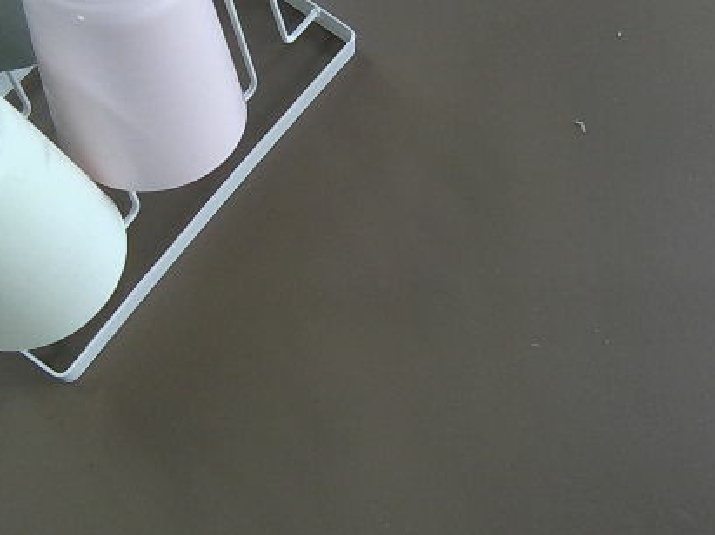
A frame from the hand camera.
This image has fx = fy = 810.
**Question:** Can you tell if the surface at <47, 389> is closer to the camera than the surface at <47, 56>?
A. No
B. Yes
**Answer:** A

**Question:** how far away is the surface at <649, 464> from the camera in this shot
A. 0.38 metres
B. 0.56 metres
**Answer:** A

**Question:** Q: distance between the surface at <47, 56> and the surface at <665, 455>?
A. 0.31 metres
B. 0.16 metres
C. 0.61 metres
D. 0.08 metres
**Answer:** A

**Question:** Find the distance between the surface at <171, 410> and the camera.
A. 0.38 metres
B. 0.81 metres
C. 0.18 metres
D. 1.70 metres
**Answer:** A

